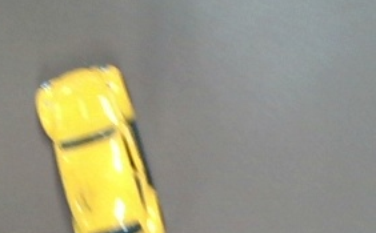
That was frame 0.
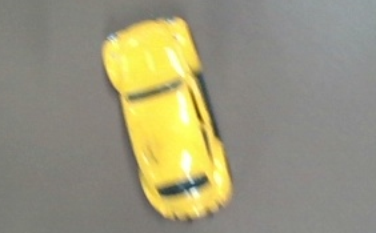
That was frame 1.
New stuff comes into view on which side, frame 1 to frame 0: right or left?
right
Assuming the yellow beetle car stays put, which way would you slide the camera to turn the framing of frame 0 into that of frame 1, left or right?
left
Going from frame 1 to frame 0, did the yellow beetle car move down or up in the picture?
down
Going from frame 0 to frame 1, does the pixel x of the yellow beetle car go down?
no
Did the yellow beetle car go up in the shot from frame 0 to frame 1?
yes
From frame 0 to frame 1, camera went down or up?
down
